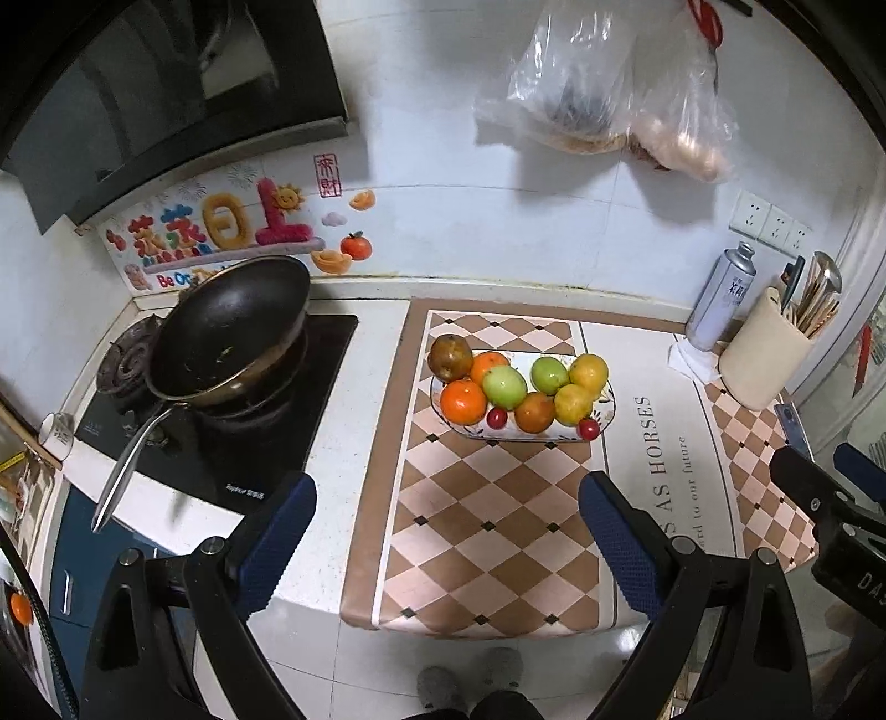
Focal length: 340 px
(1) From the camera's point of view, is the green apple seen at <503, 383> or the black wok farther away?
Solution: the black wok
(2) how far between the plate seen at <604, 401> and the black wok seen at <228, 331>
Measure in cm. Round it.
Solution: 65 centimetres
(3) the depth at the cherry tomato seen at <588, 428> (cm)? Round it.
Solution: 41 centimetres
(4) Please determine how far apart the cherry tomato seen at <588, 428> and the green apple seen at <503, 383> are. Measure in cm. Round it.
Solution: 13 centimetres
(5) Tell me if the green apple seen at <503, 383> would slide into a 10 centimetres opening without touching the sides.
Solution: yes
